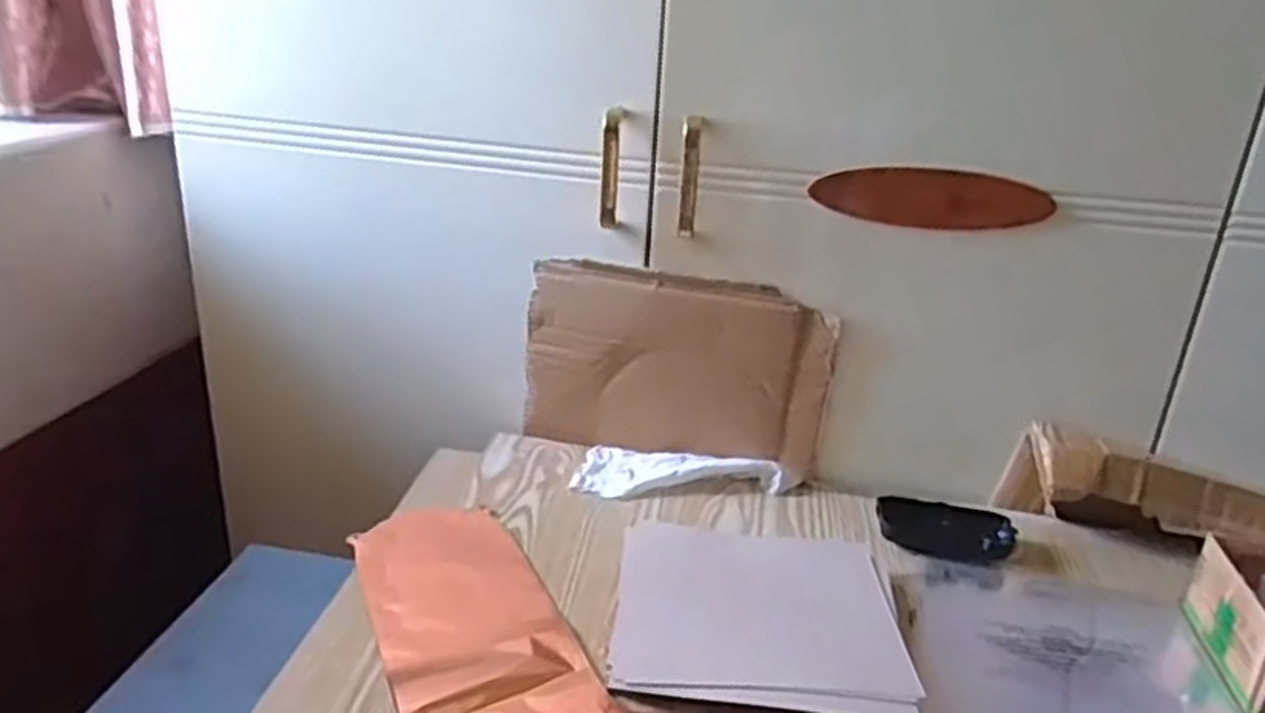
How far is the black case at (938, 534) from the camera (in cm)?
78.8
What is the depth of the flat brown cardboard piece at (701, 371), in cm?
83.5
